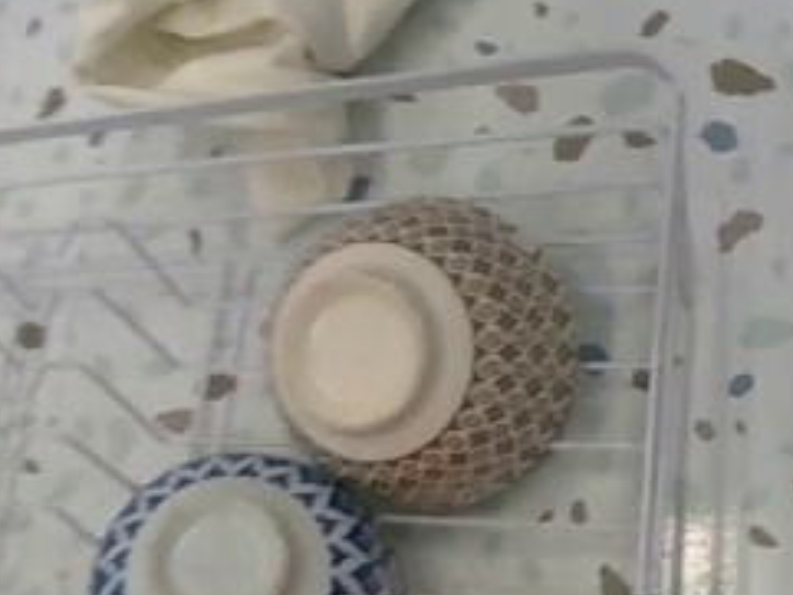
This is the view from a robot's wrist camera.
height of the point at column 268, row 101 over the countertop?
6.2 cm.
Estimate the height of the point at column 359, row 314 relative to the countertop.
9.4 cm.
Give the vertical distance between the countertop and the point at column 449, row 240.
8.3 cm.
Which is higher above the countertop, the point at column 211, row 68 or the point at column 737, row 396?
The point at column 211, row 68.
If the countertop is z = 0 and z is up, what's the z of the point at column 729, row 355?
0.0 cm.
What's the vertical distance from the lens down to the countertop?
45.0 cm.
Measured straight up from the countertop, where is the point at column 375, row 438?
7.8 cm.
